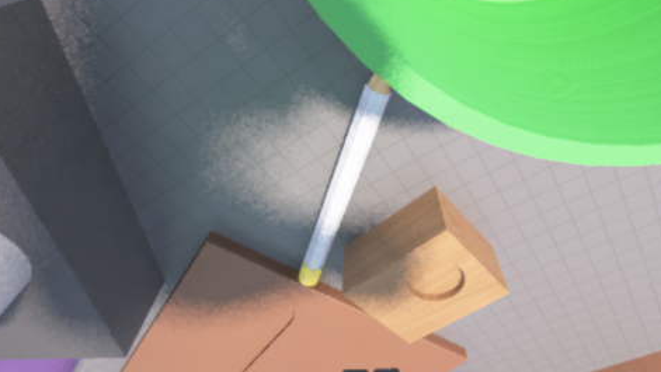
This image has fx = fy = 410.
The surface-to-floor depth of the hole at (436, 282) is 0.4 centimeters.
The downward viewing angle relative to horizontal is 56 deg.
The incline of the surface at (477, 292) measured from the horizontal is 0 deg.
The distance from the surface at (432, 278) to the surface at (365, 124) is 8.1 centimeters.
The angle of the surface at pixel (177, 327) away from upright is 90 deg.
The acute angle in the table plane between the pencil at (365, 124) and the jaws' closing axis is 70 deg.
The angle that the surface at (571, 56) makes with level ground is 85 deg.
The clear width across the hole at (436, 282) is 2.7 centimeters.
